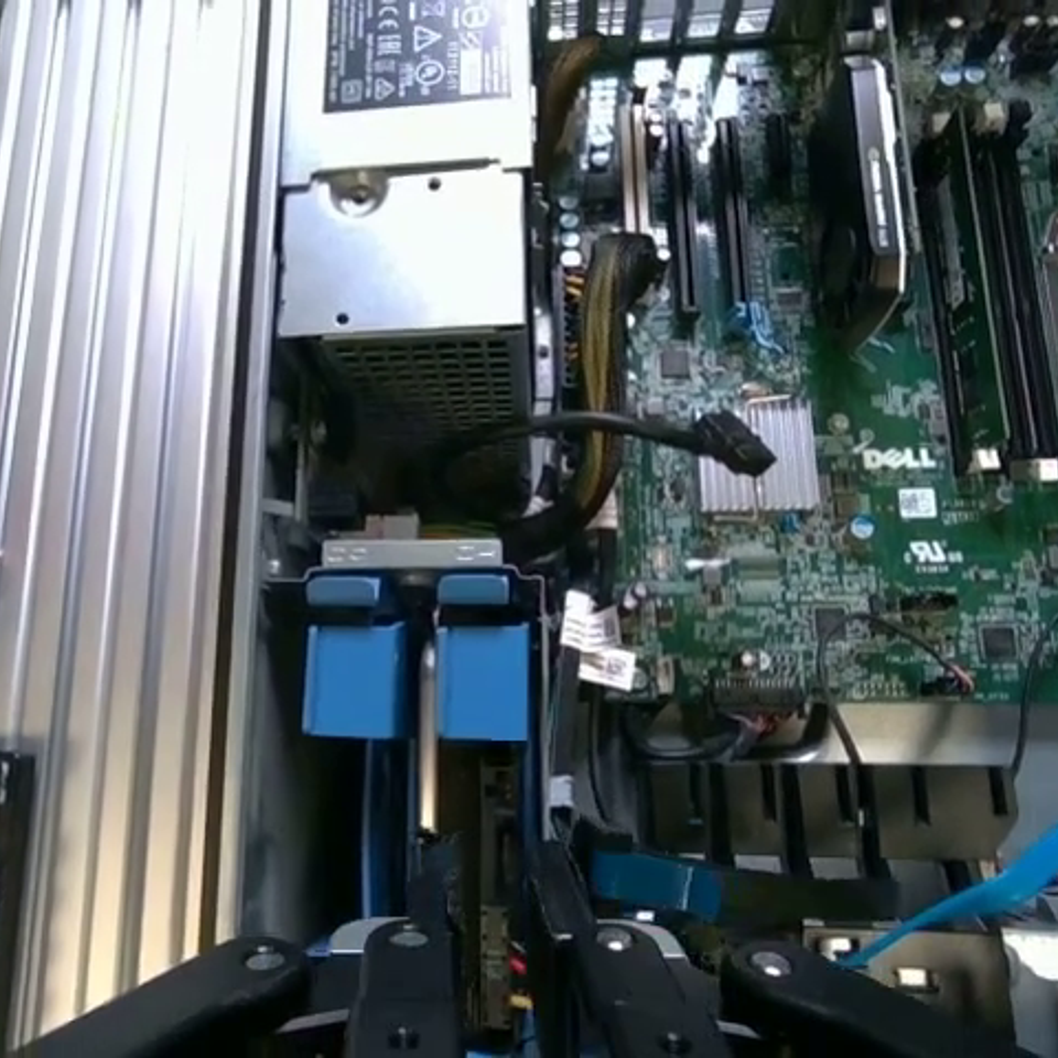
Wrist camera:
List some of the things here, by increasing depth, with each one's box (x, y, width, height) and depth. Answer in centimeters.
1. black power connector cable: [425, 410, 351, 150], 27.4 cm
2. silver heatsink: [699, 399, 121, 117], 33.6 cm

